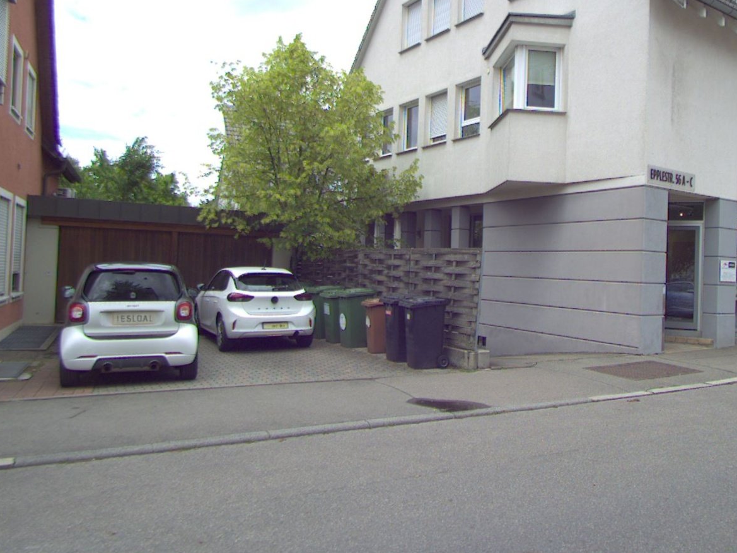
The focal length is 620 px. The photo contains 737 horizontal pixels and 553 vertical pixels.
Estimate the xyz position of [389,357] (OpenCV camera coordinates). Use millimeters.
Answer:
(352, 1241, 10068)

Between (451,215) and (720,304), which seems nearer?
(720,304)

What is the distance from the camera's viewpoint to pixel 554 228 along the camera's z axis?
12423 millimetres

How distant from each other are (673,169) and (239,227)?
9851mm

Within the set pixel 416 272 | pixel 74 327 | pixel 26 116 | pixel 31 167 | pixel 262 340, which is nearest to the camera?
pixel 74 327

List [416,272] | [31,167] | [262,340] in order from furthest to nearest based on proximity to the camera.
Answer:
[31,167] → [262,340] → [416,272]

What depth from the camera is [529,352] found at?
10574 mm

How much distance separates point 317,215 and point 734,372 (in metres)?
8.75

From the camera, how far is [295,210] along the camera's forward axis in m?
13.6

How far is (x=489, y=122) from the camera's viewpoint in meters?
13.4

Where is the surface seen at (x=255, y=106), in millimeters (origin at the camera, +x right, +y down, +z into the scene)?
(-2478, -3593, 13748)

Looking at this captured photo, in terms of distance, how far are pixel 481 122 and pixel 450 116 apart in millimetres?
1242

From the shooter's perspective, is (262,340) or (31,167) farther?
(31,167)

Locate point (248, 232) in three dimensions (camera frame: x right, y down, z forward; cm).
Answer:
(-306, -110, 1625)

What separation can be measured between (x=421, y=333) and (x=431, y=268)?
1376 mm

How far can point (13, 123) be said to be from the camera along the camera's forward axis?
12497 millimetres

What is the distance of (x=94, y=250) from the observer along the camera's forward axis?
1480cm

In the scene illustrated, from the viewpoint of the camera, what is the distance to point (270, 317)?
11.1 meters

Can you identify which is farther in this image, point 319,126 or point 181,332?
point 319,126

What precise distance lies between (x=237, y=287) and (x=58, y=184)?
8574 mm

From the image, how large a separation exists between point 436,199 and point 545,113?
4.59 metres

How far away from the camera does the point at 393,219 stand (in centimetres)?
2110

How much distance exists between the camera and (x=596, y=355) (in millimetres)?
10089
